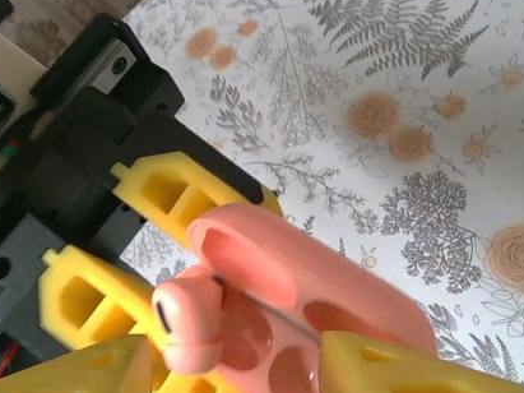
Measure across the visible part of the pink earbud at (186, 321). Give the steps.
Physical size ~ 1.4 cm
Edges: (161, 321), (221, 321)
Size in the image = 221 - 161 = 60 px
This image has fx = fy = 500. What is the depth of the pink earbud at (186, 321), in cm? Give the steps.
Distance from the camera = focal length * physical size / size in the image = 500 * 1.4 / 60 = 11.7 cm
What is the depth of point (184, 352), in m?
0.11
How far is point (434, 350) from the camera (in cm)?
9.6
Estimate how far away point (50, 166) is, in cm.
13.8
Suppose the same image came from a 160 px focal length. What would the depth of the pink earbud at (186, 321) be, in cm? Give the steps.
Distance from the camera = focal length * physical size / size in the image = 160 * 1.4 / 60 = 3.7 cm
